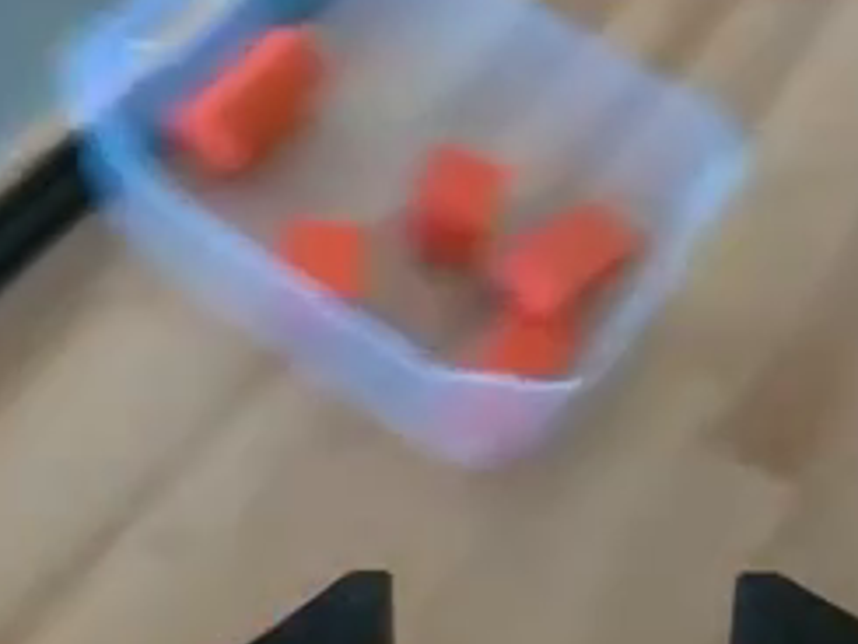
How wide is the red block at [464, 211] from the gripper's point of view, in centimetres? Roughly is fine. 3 centimetres, roughly.
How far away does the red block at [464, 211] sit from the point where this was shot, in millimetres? The camera is 416 millimetres from the red block at [464, 211].
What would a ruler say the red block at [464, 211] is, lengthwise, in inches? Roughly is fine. 2 inches.
